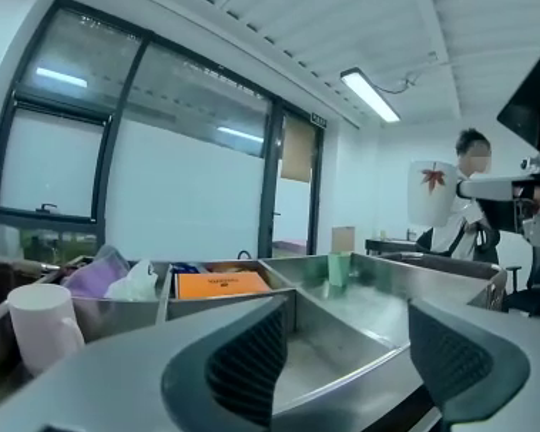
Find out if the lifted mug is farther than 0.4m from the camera No
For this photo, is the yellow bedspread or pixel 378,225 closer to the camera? Can't see any yellow bedspread
